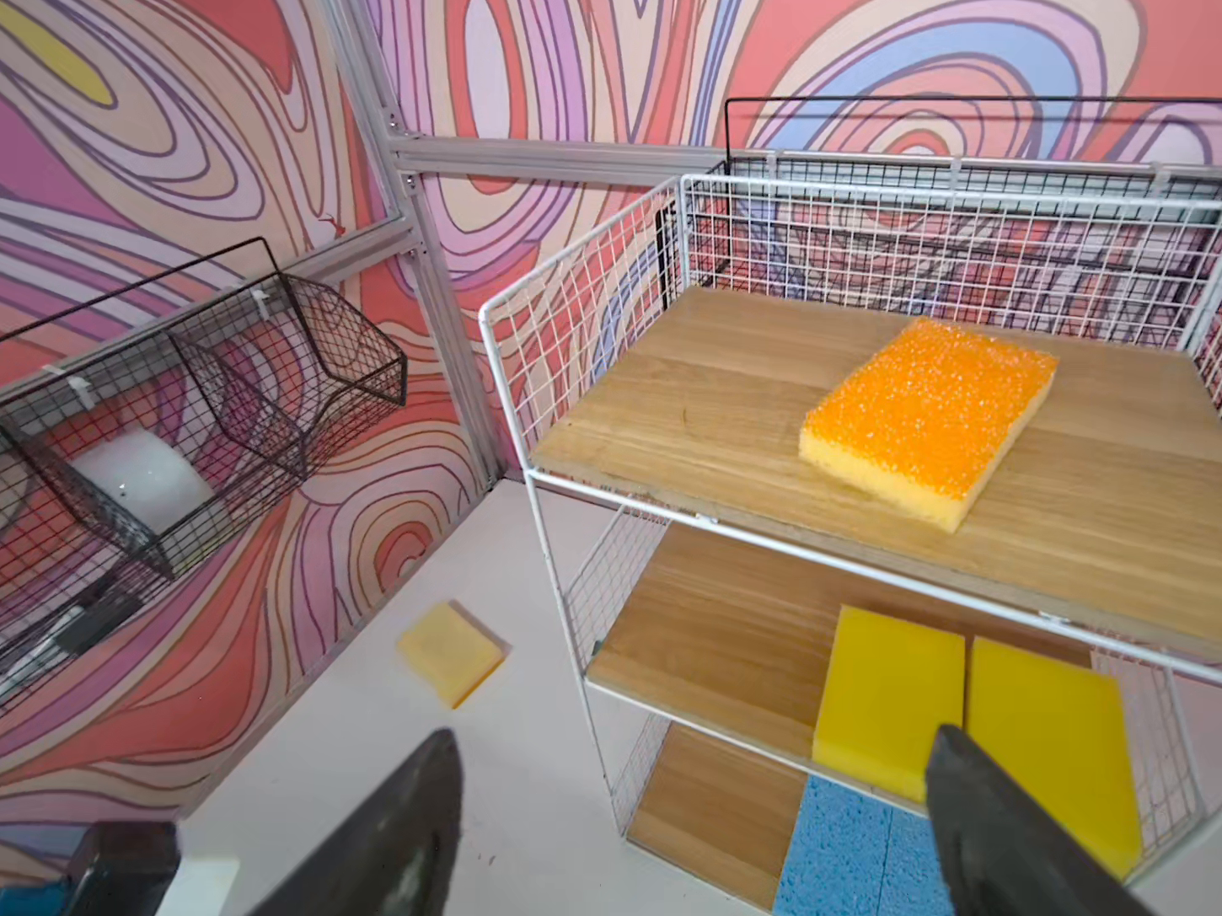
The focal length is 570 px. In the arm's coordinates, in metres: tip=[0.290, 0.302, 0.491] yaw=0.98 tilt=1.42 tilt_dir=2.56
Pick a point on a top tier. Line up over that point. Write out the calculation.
Top tier: pixel (1114, 532)
Where the gripper would land: (698, 908)
Error right in the picture: about 0.158 m
Error up in the picture: about 0.101 m
Picture right, in the arm's axes = (cos(yaw), sin(yaw)) = (cos(0.98), sin(0.98)) = (0.557, 0.830)
Picture up, in the arm's axes = (-sin(yaw), cos(yaw)) = (-0.830, 0.557)
Move = error right * picture right + error up * picture up = 0.158 * (0.557, 0.830) + 0.101 * (-0.830, 0.557) = (0.004, 0.187) m
Target = tip + move = (0.290, 0.302) + (0.004, 0.187) = (0.294, 0.489) m
Length of the move = sqrt(0.004^2 + 0.187^2) = 0.187 m
Lined up before moving (within 0.02 m)? 0.187 >= 0.02, so no
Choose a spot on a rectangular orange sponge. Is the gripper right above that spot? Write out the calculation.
Rectangular orange sponge: pixel (912, 431)
Where the gripper would land: (698, 908)
Error right in the picture: about 0.094 m
Error up in the picture: about 0.141 m
Picture right, in the arm's axes = (cos(yaw), sin(yaw)) = (cos(0.98), sin(0.98)) = (0.557, 0.830)
Picture up, in the arm's axes = (-sin(yaw), cos(yaw)) = (-0.830, 0.557)
Move = error right * picture right + error up * picture up = 0.094 * (0.557, 0.830) + 0.141 * (-0.830, 0.557) = (-0.065, 0.157) m
Target = tip + move = (0.290, 0.302) + (-0.065, 0.157) = (0.225, 0.459) m
Length of the move = sqrt((-0.065)^2 + 0.157^2) = 0.170 m
Lined up (within 0.02 m)? 0.170 >= 0.02, so no
